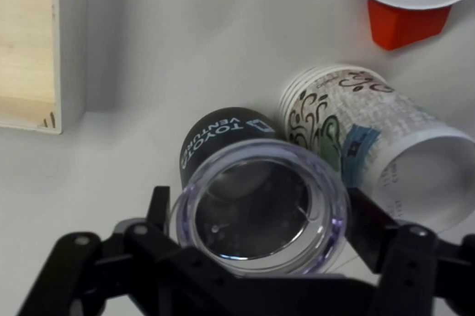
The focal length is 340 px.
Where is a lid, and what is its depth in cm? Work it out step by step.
Location: (260, 210)
Opposite edges: (195, 171), (338, 248)
Size in pixels = √((338 - 195)² + (248 - 171)²) = 162 px
True size ≈ 7.8 cm
Distance = focal length × true size / size in pixels = 340 × 7.8 / 162 = 16.4 cm
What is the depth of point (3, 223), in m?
0.344
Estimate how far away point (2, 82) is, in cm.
28.3
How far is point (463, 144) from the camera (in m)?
0.167
